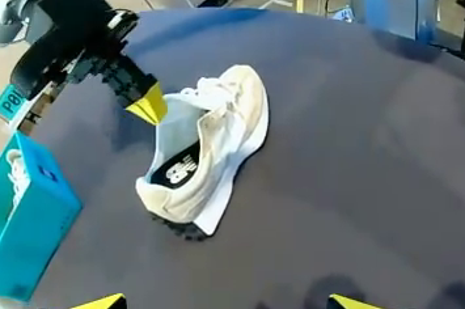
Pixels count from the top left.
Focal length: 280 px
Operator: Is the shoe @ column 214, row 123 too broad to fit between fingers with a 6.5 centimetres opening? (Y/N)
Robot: Y
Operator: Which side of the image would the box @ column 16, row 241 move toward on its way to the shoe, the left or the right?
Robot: Right
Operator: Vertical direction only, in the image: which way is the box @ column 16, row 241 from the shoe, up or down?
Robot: Down
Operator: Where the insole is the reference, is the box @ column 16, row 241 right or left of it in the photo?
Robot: Left
